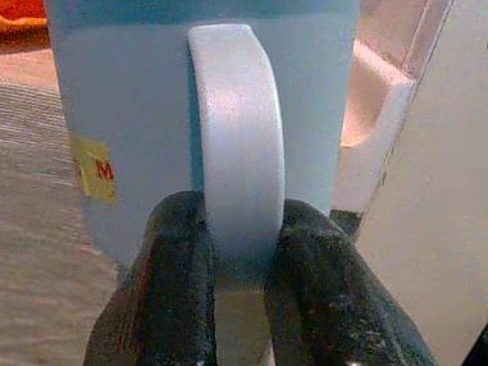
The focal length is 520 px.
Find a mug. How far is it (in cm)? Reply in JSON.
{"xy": [203, 41], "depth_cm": 9.3}
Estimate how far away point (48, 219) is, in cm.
25.5
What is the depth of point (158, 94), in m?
0.104
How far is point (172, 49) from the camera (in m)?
0.098
